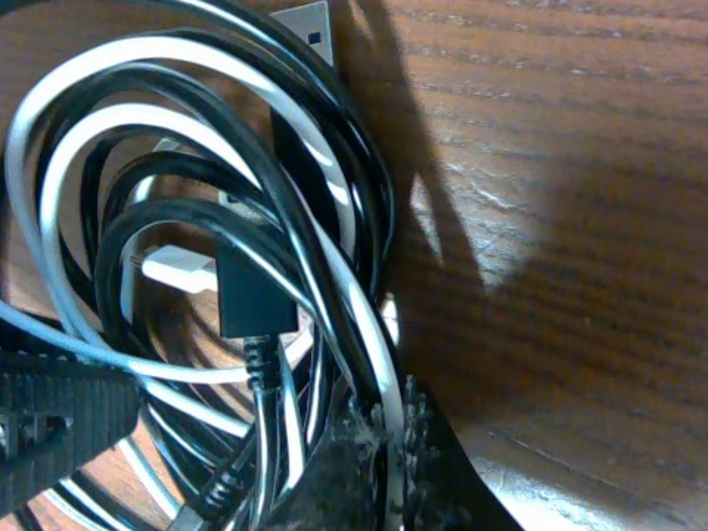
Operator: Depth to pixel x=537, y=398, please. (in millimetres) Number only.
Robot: 85
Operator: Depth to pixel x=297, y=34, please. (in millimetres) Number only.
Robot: 93
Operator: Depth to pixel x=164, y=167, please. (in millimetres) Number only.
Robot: 102
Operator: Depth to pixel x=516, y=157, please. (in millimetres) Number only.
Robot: 80
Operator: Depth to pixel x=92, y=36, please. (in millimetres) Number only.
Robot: 123
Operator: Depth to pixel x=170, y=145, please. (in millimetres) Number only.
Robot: 107
